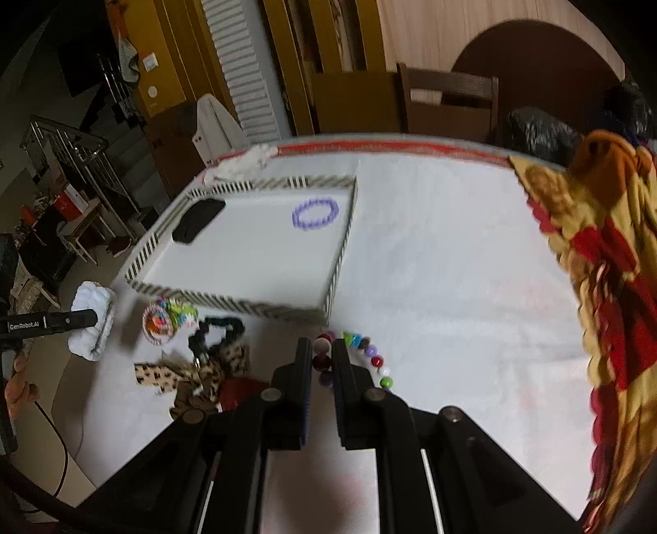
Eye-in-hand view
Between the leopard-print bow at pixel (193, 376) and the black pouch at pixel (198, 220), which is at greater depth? The black pouch.
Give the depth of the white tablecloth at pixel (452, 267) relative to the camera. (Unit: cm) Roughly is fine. 27 centimeters.
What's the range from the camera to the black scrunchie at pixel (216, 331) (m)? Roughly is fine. 0.27 meters.
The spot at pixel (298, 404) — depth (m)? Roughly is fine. 0.07 meters.
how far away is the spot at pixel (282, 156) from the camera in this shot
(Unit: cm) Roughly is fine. 53 centimeters.
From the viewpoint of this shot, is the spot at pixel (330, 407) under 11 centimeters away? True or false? False.
